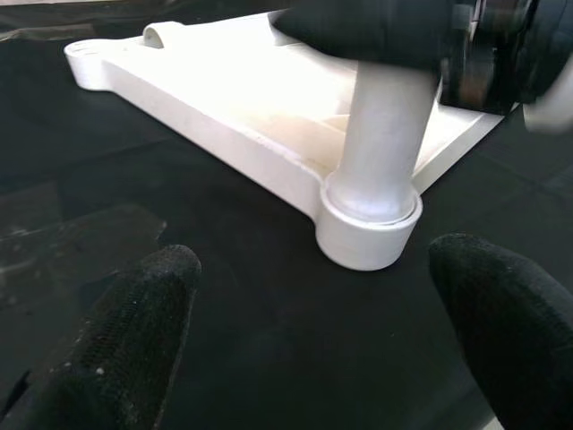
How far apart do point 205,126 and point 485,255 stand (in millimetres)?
249

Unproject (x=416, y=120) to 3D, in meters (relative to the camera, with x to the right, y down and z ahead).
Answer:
(0.057, -0.043, 0.166)

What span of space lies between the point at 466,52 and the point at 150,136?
0.269m

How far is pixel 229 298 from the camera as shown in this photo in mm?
204

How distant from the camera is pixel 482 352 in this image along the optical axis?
0.078m

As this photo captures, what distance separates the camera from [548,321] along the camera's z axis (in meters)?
0.064

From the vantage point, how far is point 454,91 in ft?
0.444

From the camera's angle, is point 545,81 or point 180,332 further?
point 545,81

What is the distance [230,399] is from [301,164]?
14.1 cm

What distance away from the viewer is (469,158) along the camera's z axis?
13.08 inches

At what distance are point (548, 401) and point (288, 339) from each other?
0.456 feet

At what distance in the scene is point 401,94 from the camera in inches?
6.11

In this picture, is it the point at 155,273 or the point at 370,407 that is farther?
the point at 370,407

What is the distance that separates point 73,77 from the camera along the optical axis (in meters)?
0.396

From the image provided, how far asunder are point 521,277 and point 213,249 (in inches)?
7.22

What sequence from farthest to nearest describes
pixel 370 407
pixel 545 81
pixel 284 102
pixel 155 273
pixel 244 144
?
pixel 284 102, pixel 244 144, pixel 370 407, pixel 545 81, pixel 155 273

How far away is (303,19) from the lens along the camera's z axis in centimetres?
12.8

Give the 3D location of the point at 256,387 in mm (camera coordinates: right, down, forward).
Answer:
(-16, 80, 170)

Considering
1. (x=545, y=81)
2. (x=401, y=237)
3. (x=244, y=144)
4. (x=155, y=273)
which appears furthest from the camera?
(x=244, y=144)

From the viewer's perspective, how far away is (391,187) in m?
0.188

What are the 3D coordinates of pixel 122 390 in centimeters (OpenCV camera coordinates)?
(-2.8, 2.9, 6.1)

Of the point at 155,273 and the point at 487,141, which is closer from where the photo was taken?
the point at 155,273

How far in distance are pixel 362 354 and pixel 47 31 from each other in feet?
1.934
